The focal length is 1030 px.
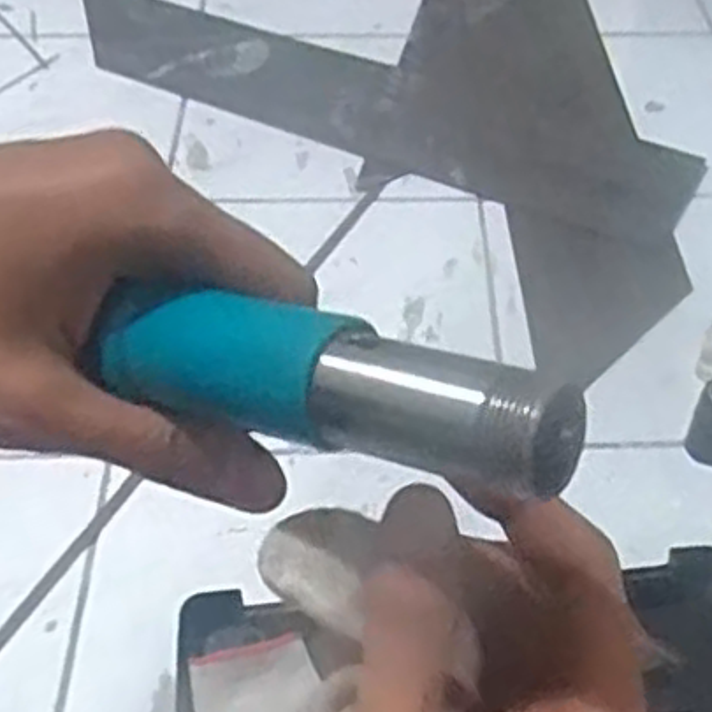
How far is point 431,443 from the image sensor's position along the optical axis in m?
0.209

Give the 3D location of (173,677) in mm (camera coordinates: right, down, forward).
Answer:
(-116, 206, 669)

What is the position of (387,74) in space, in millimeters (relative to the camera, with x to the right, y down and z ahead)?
(35, -306, 1118)

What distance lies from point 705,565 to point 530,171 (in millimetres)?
457

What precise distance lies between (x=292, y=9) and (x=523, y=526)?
1080mm

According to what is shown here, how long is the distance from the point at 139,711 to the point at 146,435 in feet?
1.503

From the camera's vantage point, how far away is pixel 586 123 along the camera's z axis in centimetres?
104.3

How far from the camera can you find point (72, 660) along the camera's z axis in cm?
68.2

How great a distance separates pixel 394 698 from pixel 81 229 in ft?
0.413

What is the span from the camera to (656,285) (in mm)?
889

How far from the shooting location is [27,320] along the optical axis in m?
0.239

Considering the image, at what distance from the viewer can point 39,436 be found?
0.249 m

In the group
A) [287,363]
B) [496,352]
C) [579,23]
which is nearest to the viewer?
[287,363]

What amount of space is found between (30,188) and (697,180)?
0.873 metres

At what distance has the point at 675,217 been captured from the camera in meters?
0.956

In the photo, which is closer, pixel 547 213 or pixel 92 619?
pixel 92 619

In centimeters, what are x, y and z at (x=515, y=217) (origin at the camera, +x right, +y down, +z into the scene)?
(14.8, -12.9, 94.8)

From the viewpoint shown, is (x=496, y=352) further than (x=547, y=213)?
No

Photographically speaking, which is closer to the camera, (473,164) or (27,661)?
(27,661)

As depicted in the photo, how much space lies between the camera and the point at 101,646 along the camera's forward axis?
68.9 cm

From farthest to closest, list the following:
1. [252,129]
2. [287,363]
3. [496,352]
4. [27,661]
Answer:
1. [252,129]
2. [496,352]
3. [27,661]
4. [287,363]

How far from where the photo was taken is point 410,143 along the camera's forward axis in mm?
1026

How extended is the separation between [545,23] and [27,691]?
0.915 m
